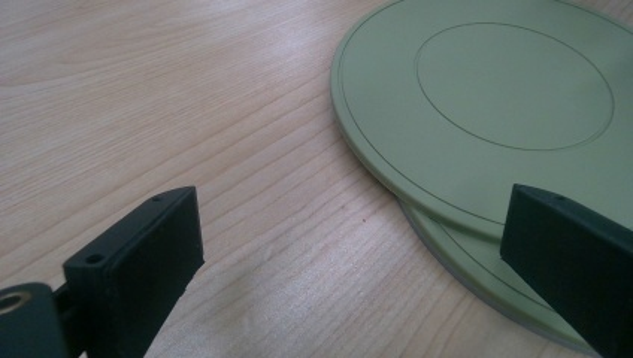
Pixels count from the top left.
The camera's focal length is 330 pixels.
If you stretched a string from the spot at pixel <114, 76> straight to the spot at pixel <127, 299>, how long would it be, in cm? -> About 15.6 cm.
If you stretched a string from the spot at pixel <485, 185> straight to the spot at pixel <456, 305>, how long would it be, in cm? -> About 4.4 cm.
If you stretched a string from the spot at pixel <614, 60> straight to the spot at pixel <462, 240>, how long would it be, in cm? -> About 12.5 cm.
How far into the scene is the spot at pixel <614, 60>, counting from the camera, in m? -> About 0.152 m.
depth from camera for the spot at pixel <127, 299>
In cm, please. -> About 6.1 cm.
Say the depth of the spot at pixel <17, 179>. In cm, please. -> About 14.0 cm.
